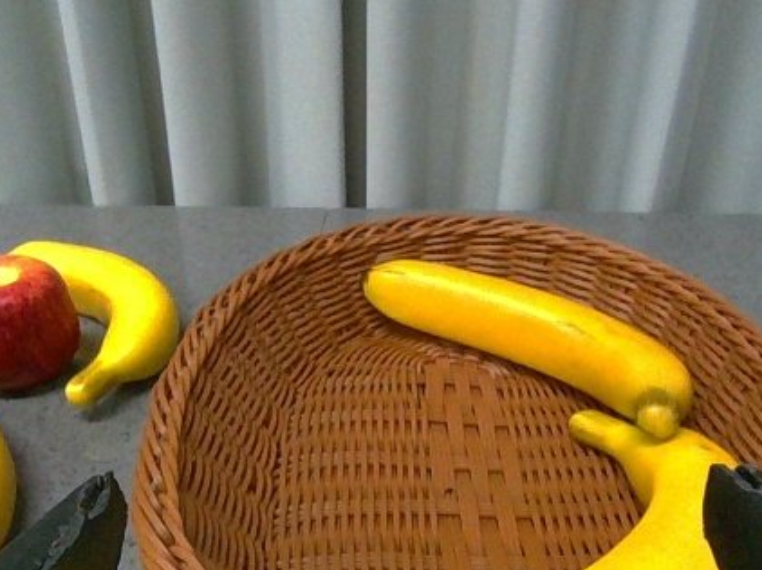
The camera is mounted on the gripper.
Prompt: In the picture, is the apple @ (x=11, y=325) further left or further right than the wicker basket @ (x=360, y=487)?
A: right
B: left
Response: B

Prompt: To bring the apple over to the wicker basket @ (x=360, y=487), does the robot need to move it down or up in the image?
A: down
B: up
Response: A

Prompt: If the gripper moves 3.8 inches forward, will its fingertips overshoot the apple?
A: No
B: Yes
Response: A

